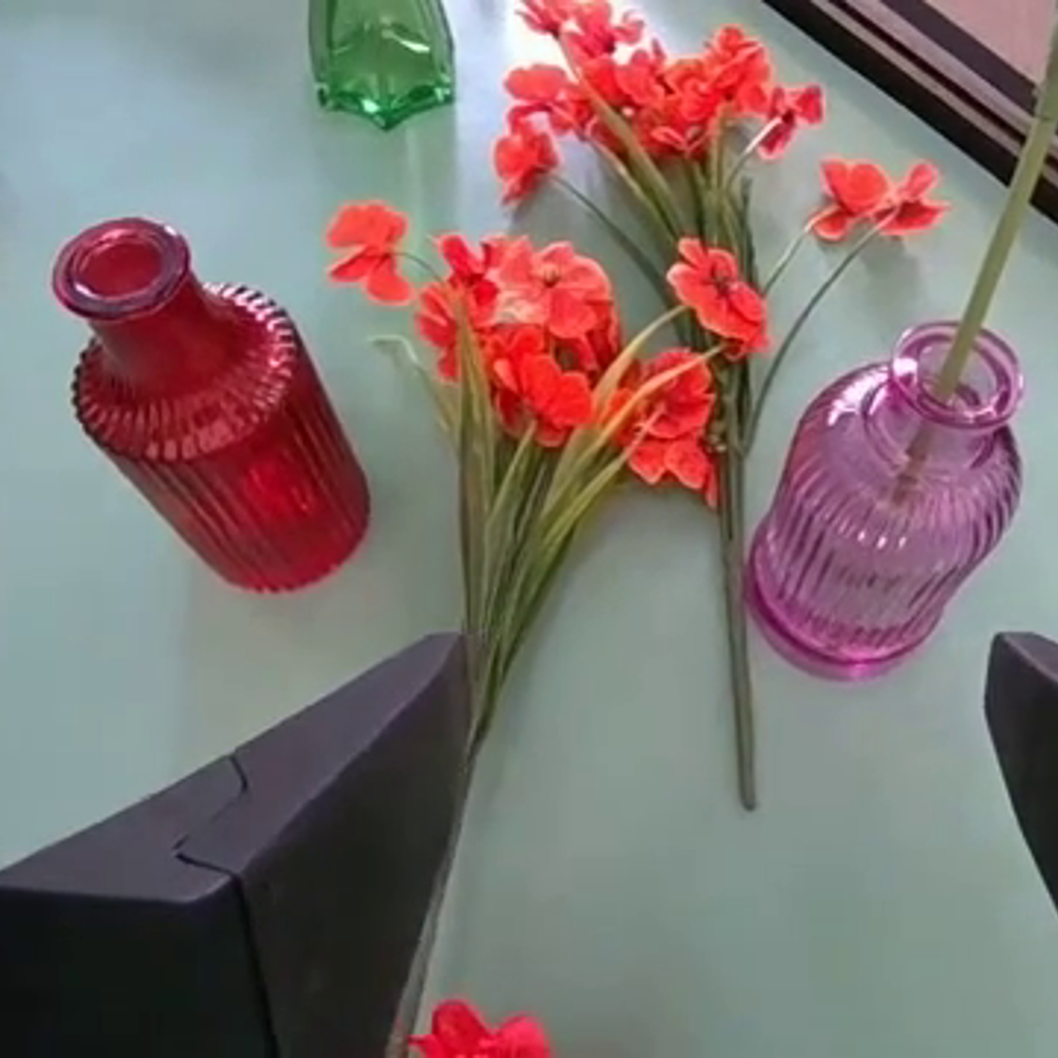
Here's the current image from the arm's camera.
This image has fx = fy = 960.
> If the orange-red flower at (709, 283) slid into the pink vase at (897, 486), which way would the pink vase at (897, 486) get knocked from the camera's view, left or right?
right
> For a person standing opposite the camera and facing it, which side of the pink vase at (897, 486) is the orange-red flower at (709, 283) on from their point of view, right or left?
right
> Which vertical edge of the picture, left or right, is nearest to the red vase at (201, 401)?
left
